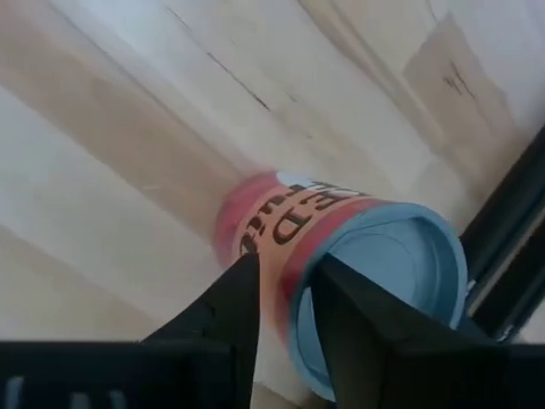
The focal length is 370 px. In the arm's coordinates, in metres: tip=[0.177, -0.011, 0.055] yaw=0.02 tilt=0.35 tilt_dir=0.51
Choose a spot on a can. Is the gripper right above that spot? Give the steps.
Can: at (294, 219)
Going straight down, the gripper lands at: (287, 269)
Error right in the image ≈ 0.006 m
Error up in the image ≈ 0.013 m
Image right, in the arm's axes = (cos(yaw), sin(yaw)) = (cos(0.02), sin(0.02)) = (1.000, 0.020)
Image up, in the arm's axes = (-sin(yaw), cos(yaw)) = (-0.020, 1.000)
Move = error right × image right + error up × image up = 0.006 × (1.000, 0.020) + 0.013 × (-0.020, 1.000) = (0.006, 0.013) m
Goal = tip + move = (0.177, -0.011) + (0.006, 0.013) = (0.183, 0.002) m
Distance to move = √(0.006² + 0.013²) = 0.014 m
Lined up (within 0.02 m)? 0.014 < 0.02, so yes
